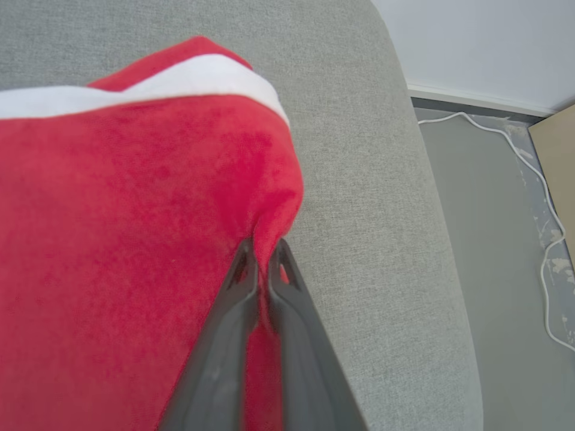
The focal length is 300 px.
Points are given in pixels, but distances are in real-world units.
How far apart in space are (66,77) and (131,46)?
4.7 cm

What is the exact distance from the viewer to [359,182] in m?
0.227

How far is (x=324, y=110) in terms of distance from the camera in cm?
23.3

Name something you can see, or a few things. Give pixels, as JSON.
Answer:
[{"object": "white cable", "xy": [545, 290]}]

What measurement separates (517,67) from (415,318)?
73.2 cm

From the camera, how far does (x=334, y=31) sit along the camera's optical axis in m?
0.273

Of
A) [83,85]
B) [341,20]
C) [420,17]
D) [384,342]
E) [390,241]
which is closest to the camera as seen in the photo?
[83,85]

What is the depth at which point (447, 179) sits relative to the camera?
82.9 centimetres

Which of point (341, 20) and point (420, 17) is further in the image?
point (420, 17)

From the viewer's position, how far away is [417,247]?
233 millimetres

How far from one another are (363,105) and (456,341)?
0.203 m

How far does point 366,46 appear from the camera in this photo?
0.943 feet

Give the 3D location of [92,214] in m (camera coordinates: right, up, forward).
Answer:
(-0.085, 0.000, 0.123)

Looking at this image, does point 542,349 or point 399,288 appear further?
point 542,349

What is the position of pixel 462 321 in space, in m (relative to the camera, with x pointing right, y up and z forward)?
(0.134, -0.082, 0.231)

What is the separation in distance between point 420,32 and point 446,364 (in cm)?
54.1

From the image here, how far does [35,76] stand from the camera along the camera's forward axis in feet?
0.516

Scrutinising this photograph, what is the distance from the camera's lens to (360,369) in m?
0.185
